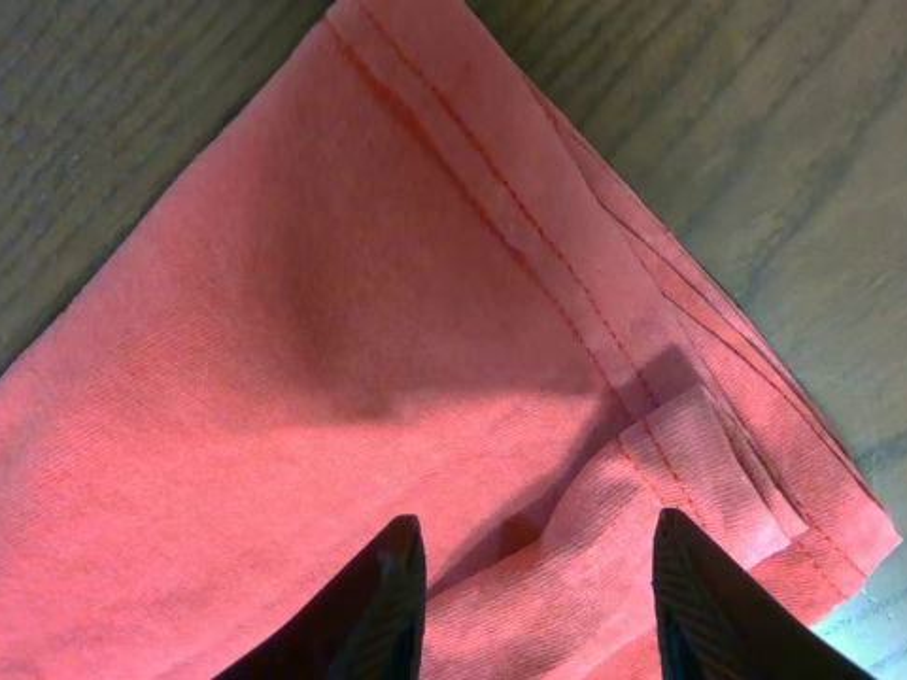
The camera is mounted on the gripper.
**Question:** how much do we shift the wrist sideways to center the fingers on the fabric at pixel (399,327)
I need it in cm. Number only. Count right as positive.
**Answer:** -2.7

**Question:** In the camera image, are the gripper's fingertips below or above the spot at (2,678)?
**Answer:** Above

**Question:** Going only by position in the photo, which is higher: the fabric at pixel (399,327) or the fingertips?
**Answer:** The fabric at pixel (399,327)

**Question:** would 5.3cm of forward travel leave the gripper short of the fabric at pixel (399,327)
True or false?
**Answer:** False

